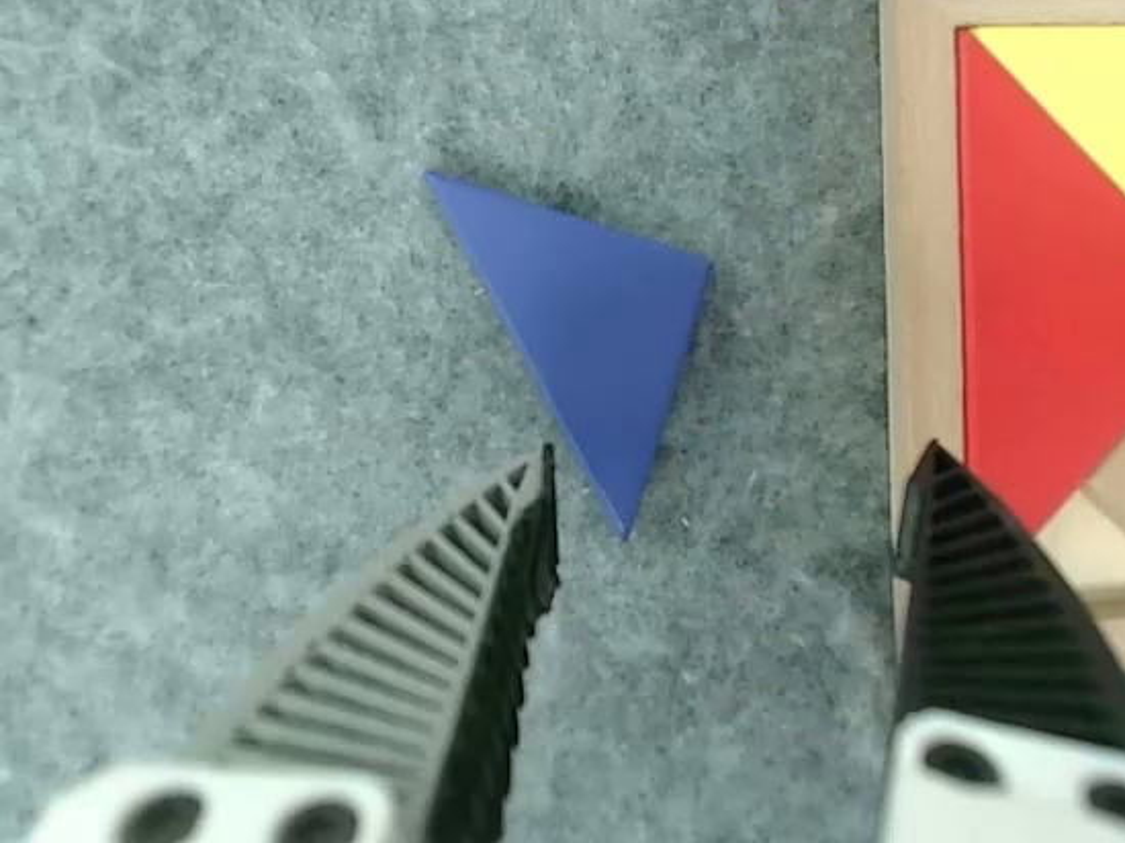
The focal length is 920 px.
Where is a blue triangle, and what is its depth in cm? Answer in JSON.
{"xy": [583, 322], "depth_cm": 14.7}
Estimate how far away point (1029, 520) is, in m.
0.159
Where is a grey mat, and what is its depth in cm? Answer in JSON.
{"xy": [246, 107], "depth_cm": 15.0}
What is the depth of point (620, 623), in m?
0.159
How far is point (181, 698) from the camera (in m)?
0.150
